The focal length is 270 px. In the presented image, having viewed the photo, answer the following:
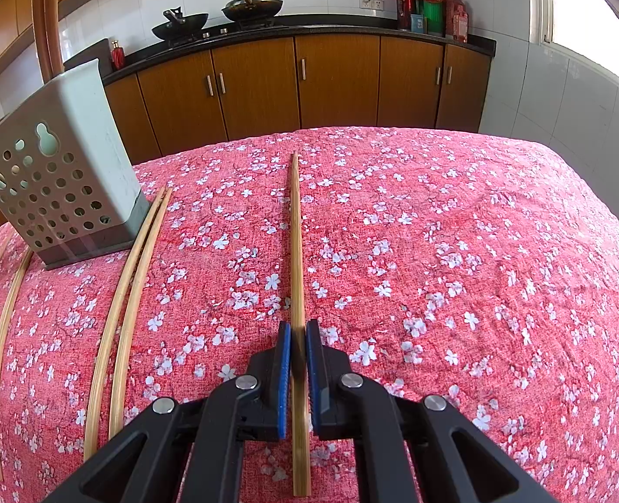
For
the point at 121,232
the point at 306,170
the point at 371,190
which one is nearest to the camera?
the point at 121,232

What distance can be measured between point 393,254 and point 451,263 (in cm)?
4.0

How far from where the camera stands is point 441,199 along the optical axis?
0.20m

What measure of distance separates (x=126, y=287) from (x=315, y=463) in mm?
151

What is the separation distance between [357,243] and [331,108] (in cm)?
128.0

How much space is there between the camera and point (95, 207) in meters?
0.14

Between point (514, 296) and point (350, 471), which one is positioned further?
point (514, 296)

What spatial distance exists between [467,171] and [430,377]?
22.0 cm

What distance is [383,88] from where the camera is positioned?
1.17 metres

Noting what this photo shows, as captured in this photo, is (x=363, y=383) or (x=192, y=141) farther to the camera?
(x=192, y=141)

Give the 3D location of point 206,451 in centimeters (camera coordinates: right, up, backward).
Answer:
(-2.2, -4.3, -4.2)

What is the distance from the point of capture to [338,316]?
0.435ft

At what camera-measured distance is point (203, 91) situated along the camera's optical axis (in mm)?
1029

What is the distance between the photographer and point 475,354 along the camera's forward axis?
0.11 meters

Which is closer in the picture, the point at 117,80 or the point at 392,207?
the point at 392,207

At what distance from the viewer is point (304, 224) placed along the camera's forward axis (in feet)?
0.60

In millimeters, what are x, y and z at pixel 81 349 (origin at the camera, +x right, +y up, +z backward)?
(-141, -60, -114)

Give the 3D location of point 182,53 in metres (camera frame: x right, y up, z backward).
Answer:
(-0.556, 0.903, -0.864)

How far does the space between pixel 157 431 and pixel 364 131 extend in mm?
328

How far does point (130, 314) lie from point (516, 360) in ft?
0.72

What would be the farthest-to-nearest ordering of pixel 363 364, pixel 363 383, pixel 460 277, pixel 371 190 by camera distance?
1. pixel 371 190
2. pixel 460 277
3. pixel 363 364
4. pixel 363 383

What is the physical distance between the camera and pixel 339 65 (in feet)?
3.46

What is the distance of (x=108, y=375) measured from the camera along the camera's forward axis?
107 millimetres
